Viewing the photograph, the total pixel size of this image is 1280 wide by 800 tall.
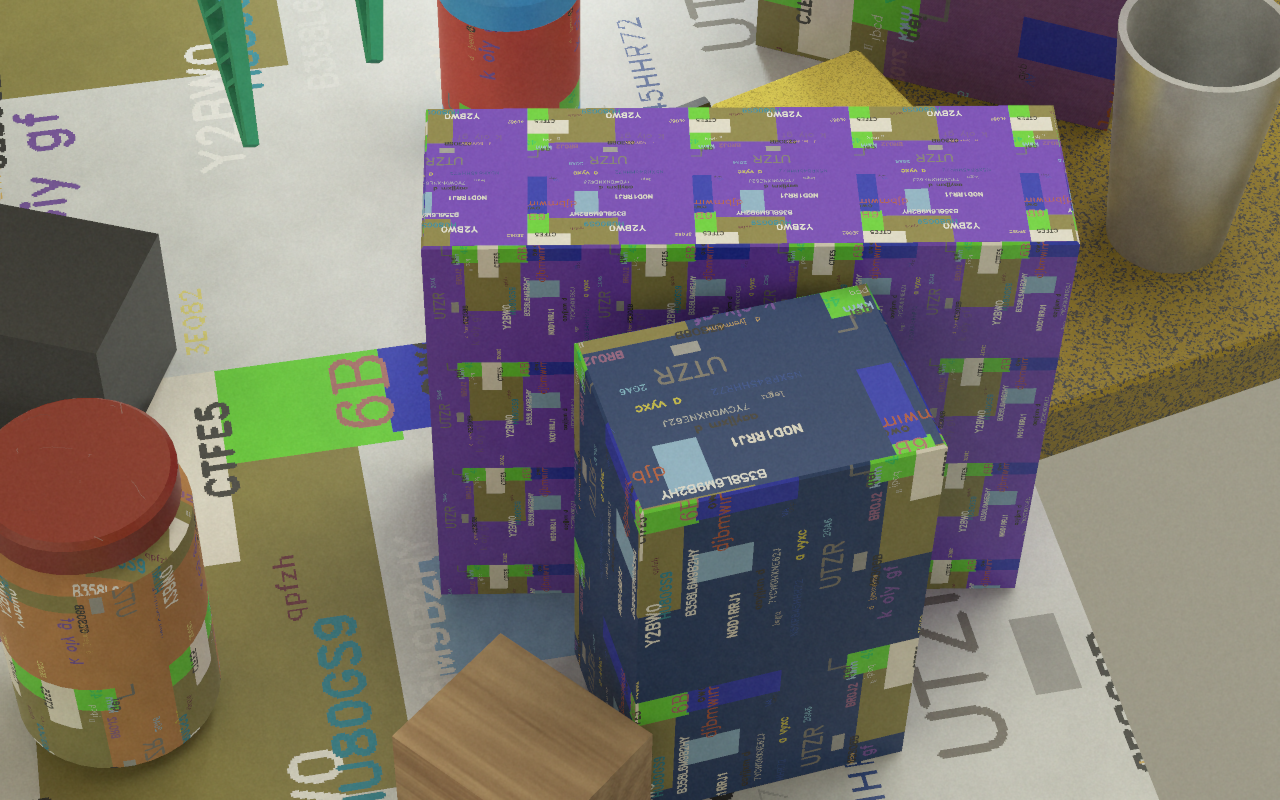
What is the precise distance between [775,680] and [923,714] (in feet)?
0.28

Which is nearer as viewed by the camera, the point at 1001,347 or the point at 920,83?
the point at 1001,347

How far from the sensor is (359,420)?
3.292ft

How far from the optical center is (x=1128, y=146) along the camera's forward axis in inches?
40.31

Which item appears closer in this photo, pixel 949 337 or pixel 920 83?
pixel 949 337

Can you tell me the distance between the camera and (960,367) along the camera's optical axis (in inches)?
34.28

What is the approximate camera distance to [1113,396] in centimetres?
102.4

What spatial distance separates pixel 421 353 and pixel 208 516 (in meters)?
0.11

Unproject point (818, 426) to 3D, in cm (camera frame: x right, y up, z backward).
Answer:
(5.2, -0.8, -79.9)

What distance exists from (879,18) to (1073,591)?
0.906 ft

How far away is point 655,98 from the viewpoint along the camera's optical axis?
44.25 inches

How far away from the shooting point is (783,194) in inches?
33.18

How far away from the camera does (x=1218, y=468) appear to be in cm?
224.0

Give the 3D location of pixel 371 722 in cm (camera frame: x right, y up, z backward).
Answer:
(-8.9, -10.7, -91.4)

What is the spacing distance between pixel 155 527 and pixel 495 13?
11.46 inches

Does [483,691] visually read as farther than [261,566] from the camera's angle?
No

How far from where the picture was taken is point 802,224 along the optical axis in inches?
32.84
